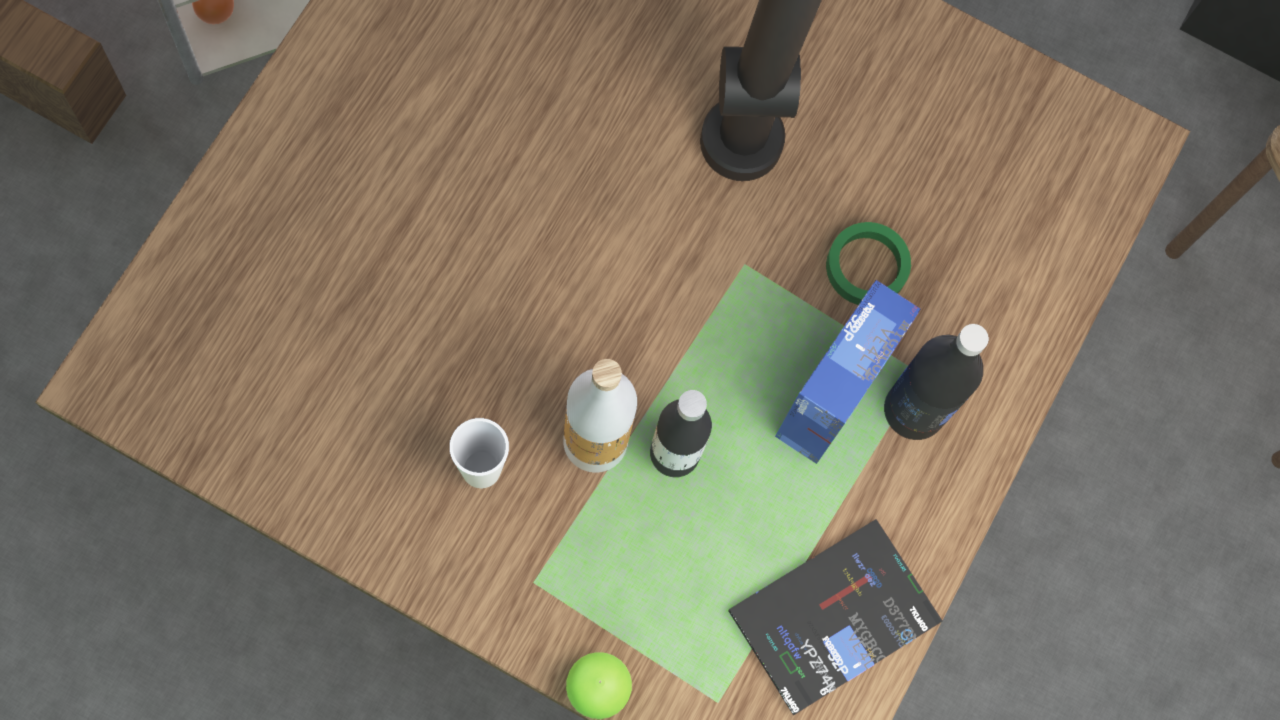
the book seen at (x=834, y=616) width, estimated ... 0.14 m
longest extent of the book seen at (x=834, y=616) ... 0.20 m
the bottle seen at (x=681, y=435) depth estimate ... 2.03 m
the book seen at (x=834, y=616) range from camera ... 2.14 m
